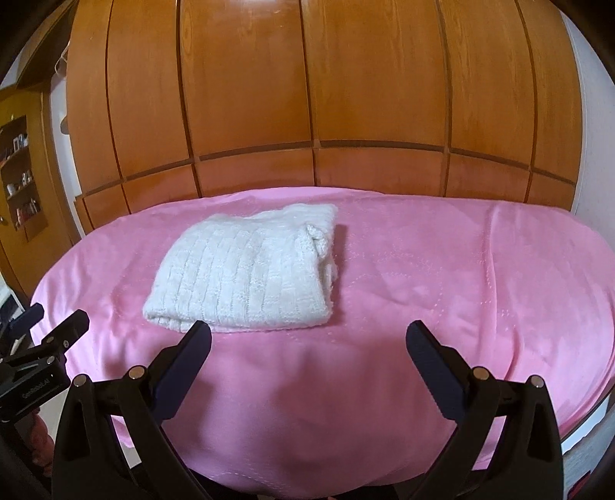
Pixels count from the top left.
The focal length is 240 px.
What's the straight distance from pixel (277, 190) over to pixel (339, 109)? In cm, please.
29.2 cm.
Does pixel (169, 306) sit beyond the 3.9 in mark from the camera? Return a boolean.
True
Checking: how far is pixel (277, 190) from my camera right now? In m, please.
0.666 m.
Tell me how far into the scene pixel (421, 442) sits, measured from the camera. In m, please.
0.149 m.
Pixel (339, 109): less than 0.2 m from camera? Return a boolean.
False
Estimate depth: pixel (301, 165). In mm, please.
643 mm.
